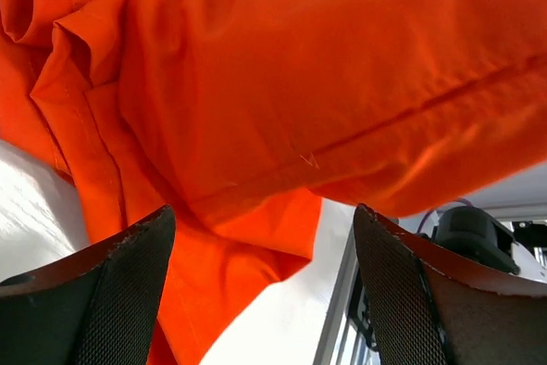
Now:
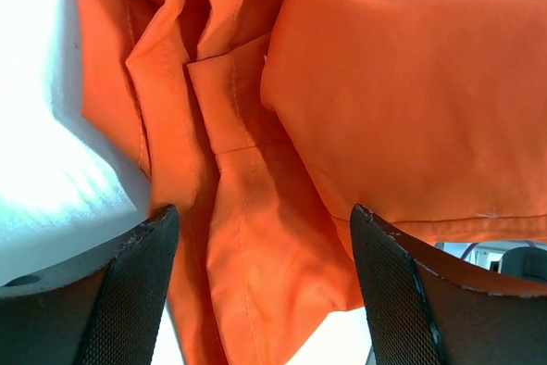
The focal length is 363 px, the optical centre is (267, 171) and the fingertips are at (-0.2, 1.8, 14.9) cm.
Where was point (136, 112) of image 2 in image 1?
[46, 132]
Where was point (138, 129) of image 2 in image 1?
[48, 144]
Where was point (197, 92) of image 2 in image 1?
[94, 112]
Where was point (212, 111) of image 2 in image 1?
[111, 125]
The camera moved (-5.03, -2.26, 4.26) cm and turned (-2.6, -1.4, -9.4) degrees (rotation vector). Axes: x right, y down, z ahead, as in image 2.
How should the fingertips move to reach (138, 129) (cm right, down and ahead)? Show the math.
Match in image 1: (48, 144)
Lens distortion: small
Without the rotation = (48, 144) rotated by (2.6, 1.4, 9.4) degrees = (67, 93)
Parallax in x = 67 - 138 = -71 px
Pixels from centre = 67 - 267 = -200 px
Depth = (focal length · move right - pixels from centre · move ahead) / parallax = (363 · (-5.03) - (-200) · 4.26) / (-71) = (-1825.89 - (-852)) / (-71) = -973.89 / (-71) = 13.7 cm
Right of the camera = (x - centre x) · depth / focal length = (138 - 267) · 13.7 / 363 = -4.9 cm
Down from the camera = (y - centre y) · depth / focal length = (129 - 171) · 13.7 / 363 = -1.6 cm
From the fingertips = (right, down, depth) - fingertips = (-4.9, -1.6, 13.7) - (-0.2, 1.8, 14.9) = (-4.7, -3.4, -1.2) cm
Between the fingers? no
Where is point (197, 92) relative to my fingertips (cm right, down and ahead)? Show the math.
Match in image 1: (94, 112)
Lens distortion: small
Without the rotation = (94, 112) rotated by (2.6, 1.4, 9.4) degrees = (116, 69)
Parallax in x = 116 - 197 = -81 px
Pixels from centre = 116 - 267 = -151 px
Depth = (focal length · move right - pixels from centre · move ahead) / parallax = (363 · (-5.03) - (-151) · 4.26) / (-81) = (-1825.89 - (-643.26)) / (-81) = -1182.63 / (-81) = 14.6 cm
Right of the camera = (x - centre x) · depth / focal length = (197 - 267) · 14.6 / 363 = -2.8 cm
Down from the camera = (y - centre y) · depth / focal length = (92 - 171) · 14.6 / 363 = -3.2 cm
From the fingertips = (right, down, depth) - fingertips = (-2.8, -3.2, 14.6) - (-0.2, 1.8, 14.9) = (-2.6, -5.0, -0.3) cm
Between the fingers? no
